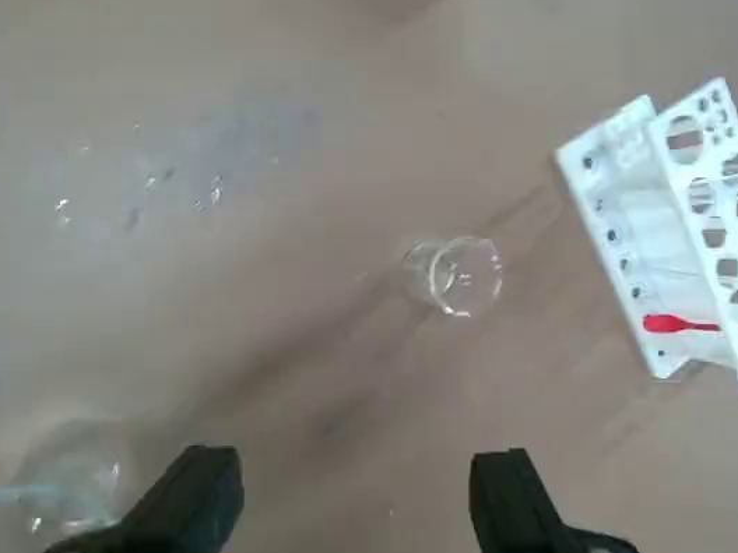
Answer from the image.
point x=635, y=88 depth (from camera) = 437 millimeters
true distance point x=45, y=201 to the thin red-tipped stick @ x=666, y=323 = 460 millimeters
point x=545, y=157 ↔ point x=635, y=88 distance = 106 millimeters
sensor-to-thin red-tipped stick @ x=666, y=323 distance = 442 millimeters
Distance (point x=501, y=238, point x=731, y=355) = 184 millimeters
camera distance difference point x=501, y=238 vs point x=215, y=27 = 68 millimeters
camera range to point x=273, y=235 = 357 millimeters
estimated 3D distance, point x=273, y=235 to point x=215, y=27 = 132 millimeters
